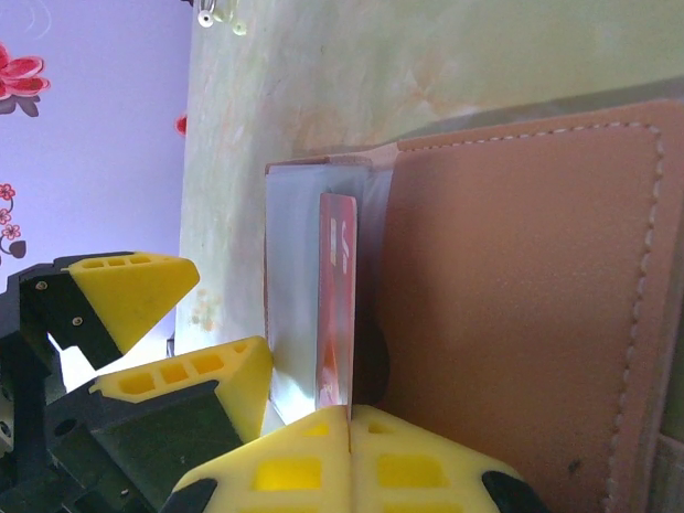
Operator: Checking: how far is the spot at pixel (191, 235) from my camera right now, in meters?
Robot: 0.462 meters
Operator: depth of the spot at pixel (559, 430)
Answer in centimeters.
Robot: 6.7 centimeters
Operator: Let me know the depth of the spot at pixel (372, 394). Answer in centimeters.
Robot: 11.2 centimeters
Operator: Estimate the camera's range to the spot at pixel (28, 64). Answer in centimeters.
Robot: 52.1 centimeters
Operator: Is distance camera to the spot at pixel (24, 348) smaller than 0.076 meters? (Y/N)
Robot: N
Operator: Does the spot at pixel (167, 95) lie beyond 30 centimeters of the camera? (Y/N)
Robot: Y
